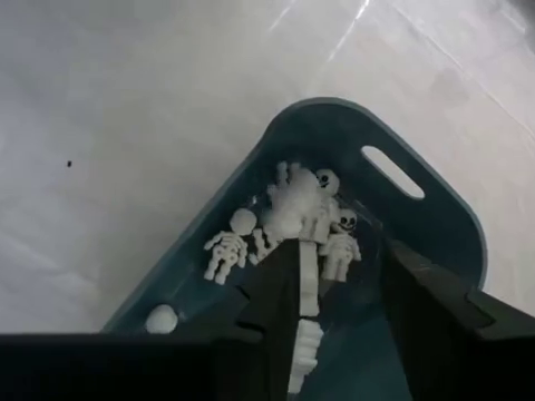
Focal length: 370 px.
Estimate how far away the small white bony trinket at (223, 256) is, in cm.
16.3
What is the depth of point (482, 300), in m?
0.07
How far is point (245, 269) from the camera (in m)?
0.16
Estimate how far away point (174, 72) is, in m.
0.17
